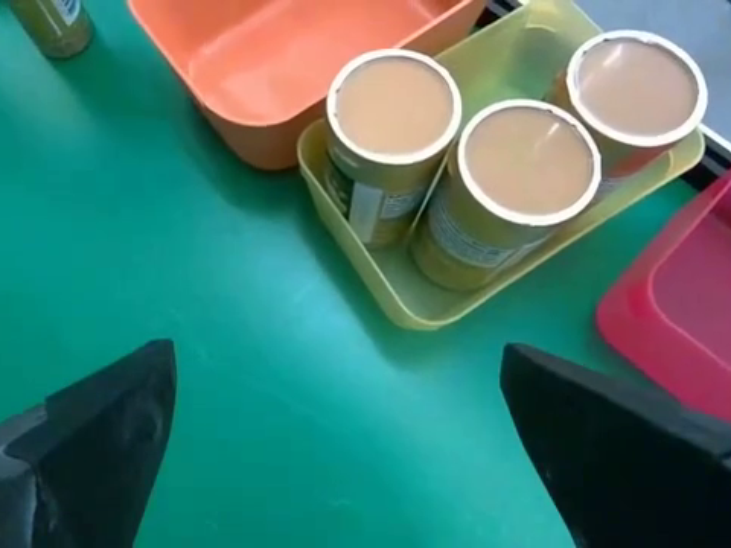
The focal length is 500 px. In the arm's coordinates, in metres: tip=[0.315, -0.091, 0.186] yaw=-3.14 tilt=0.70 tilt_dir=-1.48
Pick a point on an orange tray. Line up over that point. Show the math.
Orange tray: at (255, 52)
Going straight down, the gripper lands at: (341, 412)
Error right in the picture ≈ -0.058 m
Error up in the picture ≈ 0.250 m
Picture right, in the arm's axes = (cos(yaw), sin(yaw)) = (cos(-3.14), sin(-3.14)) = (-1.000, -0.002)
Picture up, in the arm's axes = (-sin(yaw), cos(yaw)) = (0.002, -1.000)
Move = error right · picture right + error up · picture up = -0.058 · (-1.000, -0.002) + 0.250 · (0.002, -1.000) = (0.059, -0.250) m
New position = tip + move = (0.315, -0.091) + (0.059, -0.250) = (0.374, -0.341) m
Distance to move = √(0.059² + (-0.250)²) = 0.257 m
Lined up before moving (within 0.02 m)? 0.257 ≥ 0.02, so no
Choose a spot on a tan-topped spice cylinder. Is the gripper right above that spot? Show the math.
Tan-topped spice cylinder: at (393, 105)
Going straight down, the gripper lands at: (341, 412)
Error right in the picture ≈ 0.024 m
Error up in the picture ≈ 0.122 m
Picture right, in the arm's axes = (cos(yaw), sin(yaw)) = (cos(-3.14), sin(-3.14)) = (-1.000, -0.002)
Picture up, in the arm's axes = (-sin(yaw), cos(yaw)) = (0.002, -1.000)
Move = error right · picture right + error up · picture up = 0.024 · (-1.000, -0.002) + 0.122 · (0.002, -1.000) = (-0.024, -0.122) m
New position = tip + move = (0.315, -0.091) + (-0.024, -0.122) = (0.291, -0.213) m
Distance to move = √((-0.024)² + (-0.122)²) = 0.124 m
Lined up (within 0.02 m)? 0.124 ≥ 0.02, so no
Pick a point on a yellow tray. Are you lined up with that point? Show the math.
Yellow tray: at (506, 63)
Going straight down, the gripper lands at: (341, 412)
Error right in the picture ≈ 0.110 m
Error up in the picture ≈ 0.216 m
Picture right, in the arm's axes = (cos(yaw), sin(yaw)) = (cos(-3.14), sin(-3.14)) = (-1.000, -0.002)
Picture up, in the arm's axes = (-sin(yaw), cos(yaw)) = (0.002, -1.000)
Move = error right · picture right + error up · picture up = 0.110 · (-1.000, -0.002) + 0.216 · (0.002, -1.000) = (-0.110, -0.216) m
New position = tip + move = (0.315, -0.091) + (-0.110, -0.216) = (0.205, -0.307) m
Distance to move = √((-0.110)² + (-0.216)²) = 0.242 m
Lined up (within 0.02 m)? 0.242 ≥ 0.02, so no
